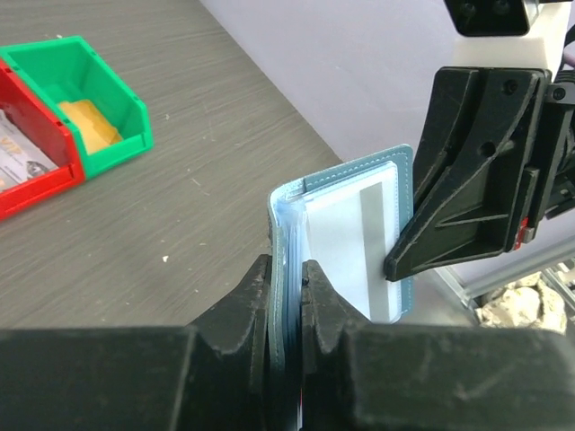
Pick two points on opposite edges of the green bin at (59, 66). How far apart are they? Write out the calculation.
Physical span ≈ 18.6 cm
Edge pixels: (44, 41), (128, 159)
Apparent span = √((128 − 44)² + (159 − 41)²) = 145 px
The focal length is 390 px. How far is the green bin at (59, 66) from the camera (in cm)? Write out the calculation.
Distance from the camera = focal length × physical span / apparent span = 390 × 18.6 / 145 = 50.0 cm
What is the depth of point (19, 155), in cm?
47.8
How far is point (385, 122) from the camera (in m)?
0.846
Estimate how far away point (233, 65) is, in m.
0.863
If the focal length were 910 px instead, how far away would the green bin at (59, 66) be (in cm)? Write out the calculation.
Distance from the camera = focal length × physical span / apparent span = 910 × 18.6 / 145 = 116.7 cm
